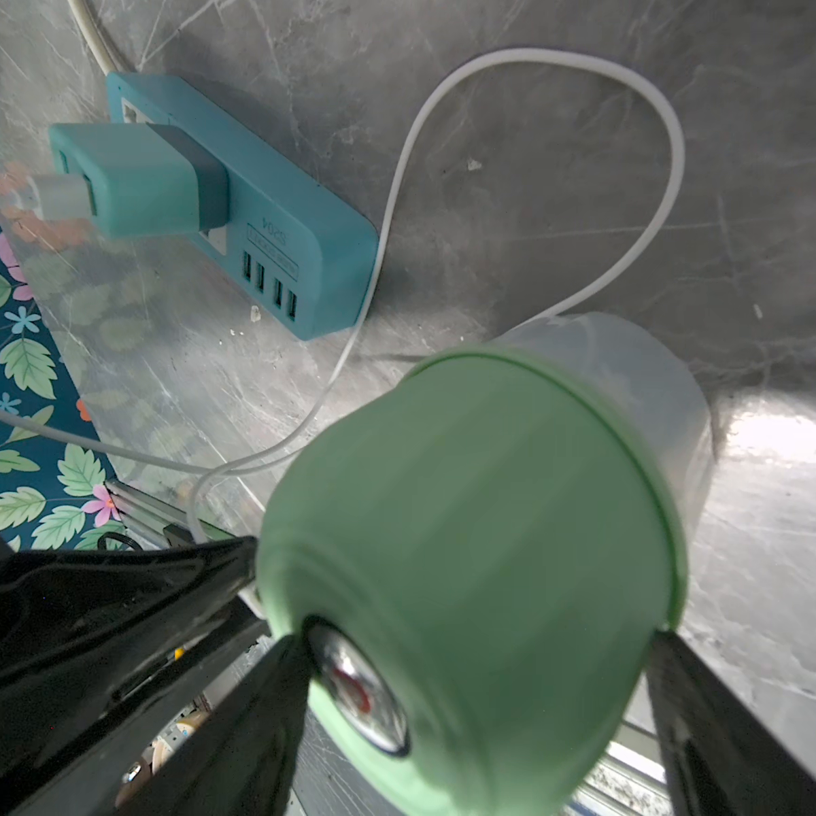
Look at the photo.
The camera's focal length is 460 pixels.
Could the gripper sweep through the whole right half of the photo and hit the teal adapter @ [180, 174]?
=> no
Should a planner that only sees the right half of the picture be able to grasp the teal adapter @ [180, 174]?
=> no
